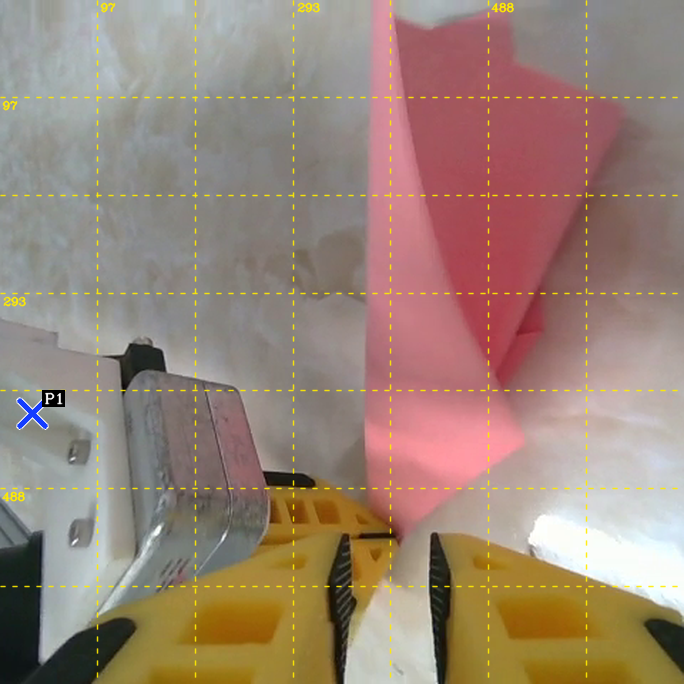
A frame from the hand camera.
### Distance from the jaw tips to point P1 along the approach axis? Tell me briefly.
Roughly 3.1 centimetres.

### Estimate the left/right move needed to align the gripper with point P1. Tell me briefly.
7.5 centimetres left or so.

